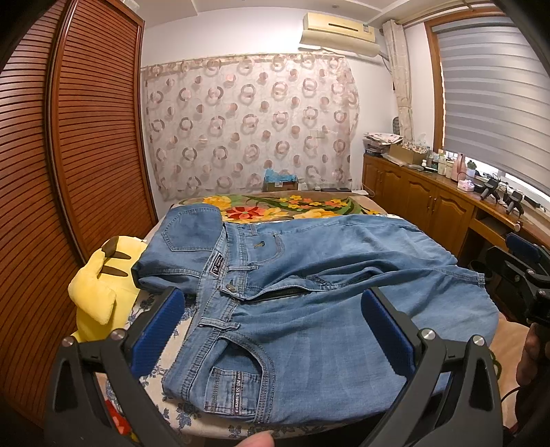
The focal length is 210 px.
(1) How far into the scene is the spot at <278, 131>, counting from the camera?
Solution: 201 cm.
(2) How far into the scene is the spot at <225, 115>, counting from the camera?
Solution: 186 cm.
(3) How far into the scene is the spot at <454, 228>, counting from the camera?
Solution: 105 cm.
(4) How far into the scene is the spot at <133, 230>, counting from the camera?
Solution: 99 cm.
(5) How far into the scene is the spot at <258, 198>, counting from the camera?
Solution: 150 cm.
